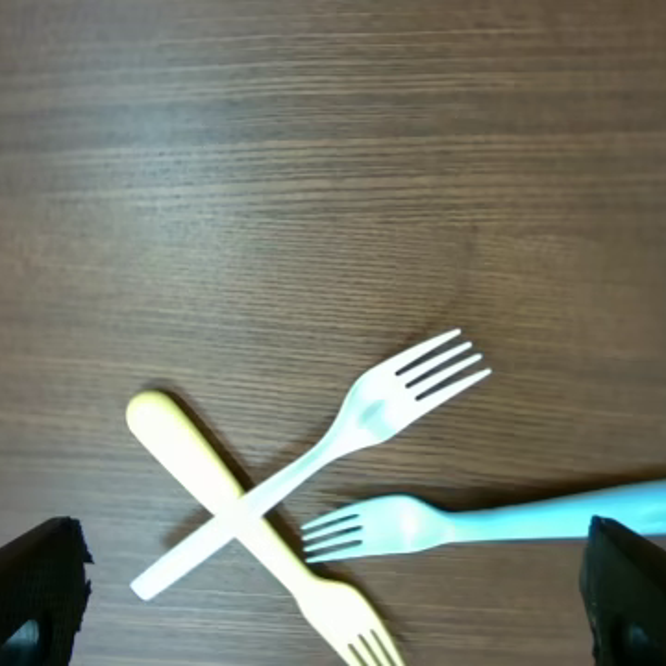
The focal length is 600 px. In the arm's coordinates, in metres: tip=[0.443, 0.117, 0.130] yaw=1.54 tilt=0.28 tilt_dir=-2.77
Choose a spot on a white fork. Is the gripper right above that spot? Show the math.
White fork: pixel (400, 389)
Where the gripper would land: (377, 350)
Error right in the image ≈ 0.009 m
Error up in the image ≈ -0.014 m
Image right, in the arm's axes = (cos(yaw), sin(yaw)) = (cos(1.54), sin(1.54)) = (0.031, 1.000)
Image up, in the arm's axes = (-sin(yaw), cos(yaw)) = (-1.000, 0.031)
Move = error right × image right + error up × image up = 0.009 × (0.031, 1.000) + (-0.014) × (-1.000, 0.031) = (0.014, 0.009) m
New position = tip + move = (0.443, 0.117) + (0.014, 0.009) = (0.457, 0.126) m
Length of the move = √(0.014² + 0.009²) = 0.017 m
Lined up (within 0.02 m)? 0.017 < 0.02, so yes
